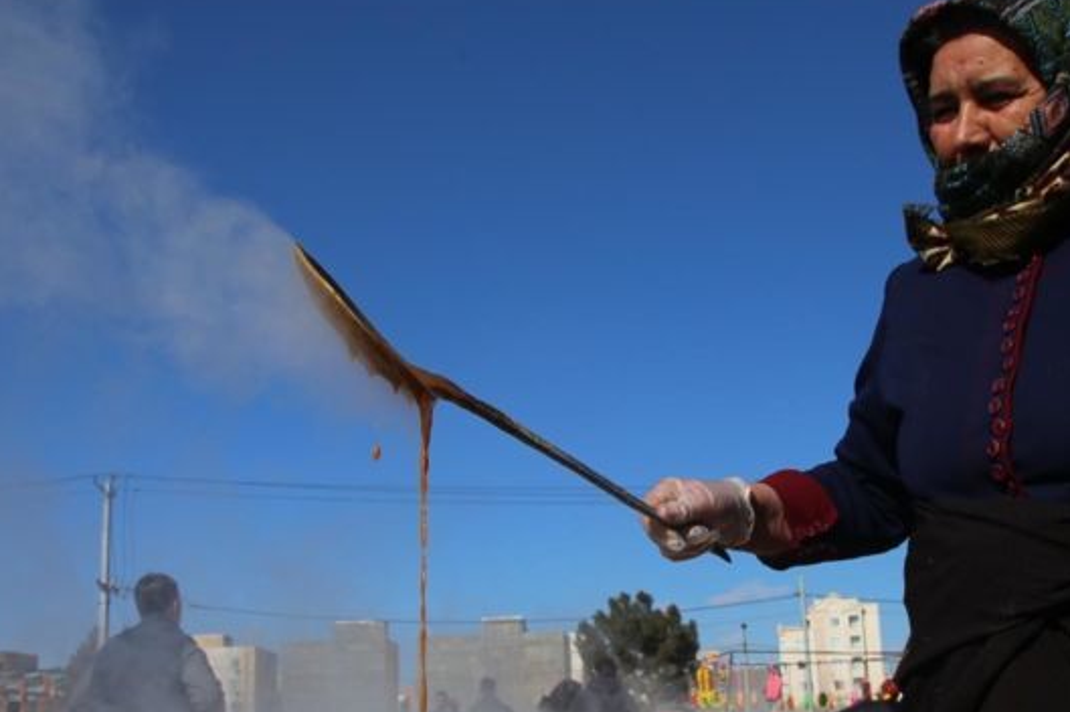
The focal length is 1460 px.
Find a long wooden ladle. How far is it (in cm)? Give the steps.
Location: (441, 385)
Edges: (300, 272), (729, 559)
Span in pixels = √((729 − 300)² + (559 − 272)²) = 516 px
Actual span ≈ 59.2 cm
Distance from the camera = focal length × actual span ÷ span in pixels = 1460 × 59.2 ÷ 516 = 167.5 cm
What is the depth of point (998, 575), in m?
1.437
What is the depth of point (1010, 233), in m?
1.556
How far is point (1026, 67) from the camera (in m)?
1.568
